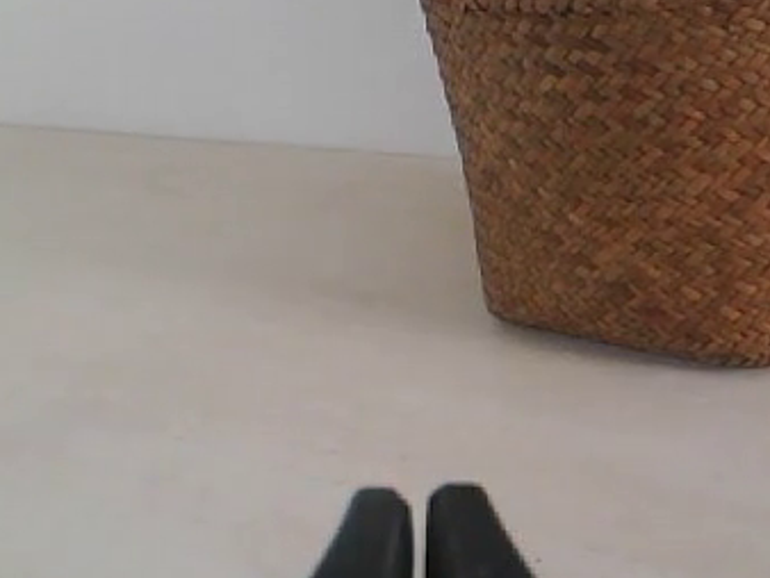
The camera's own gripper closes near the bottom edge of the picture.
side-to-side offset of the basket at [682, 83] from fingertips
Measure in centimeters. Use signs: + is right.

10.3

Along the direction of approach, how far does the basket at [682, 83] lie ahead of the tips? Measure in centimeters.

33.2

